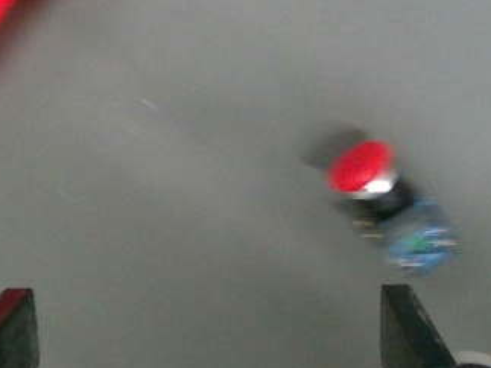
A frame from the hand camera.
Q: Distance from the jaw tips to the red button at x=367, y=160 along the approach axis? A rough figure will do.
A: 18 centimeters.
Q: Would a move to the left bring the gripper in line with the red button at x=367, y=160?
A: No.
